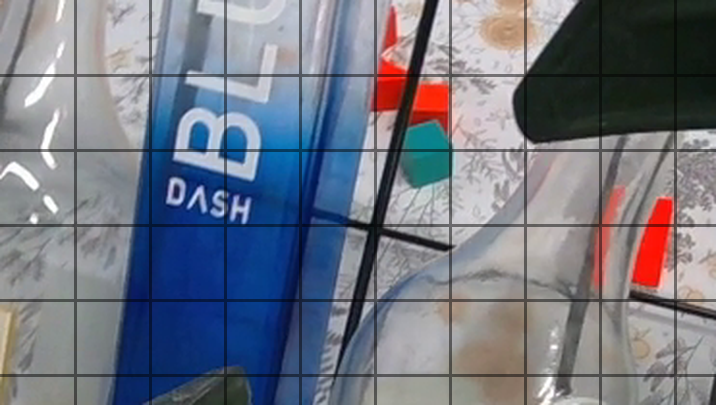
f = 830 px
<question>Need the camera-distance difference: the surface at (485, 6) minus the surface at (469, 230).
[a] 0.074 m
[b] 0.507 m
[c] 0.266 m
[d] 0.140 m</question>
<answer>[d] 0.140 m</answer>
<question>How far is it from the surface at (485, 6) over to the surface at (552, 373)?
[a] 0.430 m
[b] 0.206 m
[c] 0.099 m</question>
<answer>[a] 0.430 m</answer>
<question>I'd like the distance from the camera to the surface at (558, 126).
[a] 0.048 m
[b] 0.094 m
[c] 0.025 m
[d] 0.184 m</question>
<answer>[d] 0.184 m</answer>
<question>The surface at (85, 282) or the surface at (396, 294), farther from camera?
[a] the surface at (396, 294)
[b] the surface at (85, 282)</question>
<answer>[b] the surface at (85, 282)</answer>
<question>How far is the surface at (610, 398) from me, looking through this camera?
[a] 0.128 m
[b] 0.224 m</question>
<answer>[b] 0.224 m</answer>
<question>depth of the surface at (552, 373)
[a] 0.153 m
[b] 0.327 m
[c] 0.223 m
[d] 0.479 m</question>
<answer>[c] 0.223 m</answer>
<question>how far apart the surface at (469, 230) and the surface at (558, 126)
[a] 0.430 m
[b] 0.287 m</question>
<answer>[b] 0.287 m</answer>
